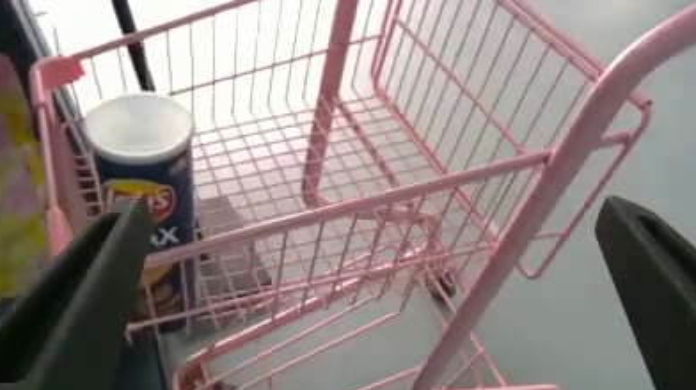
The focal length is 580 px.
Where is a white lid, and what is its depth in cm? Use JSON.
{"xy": [141, 124], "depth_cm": 37.1}
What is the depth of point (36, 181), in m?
0.611
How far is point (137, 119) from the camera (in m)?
0.374
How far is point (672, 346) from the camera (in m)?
0.093
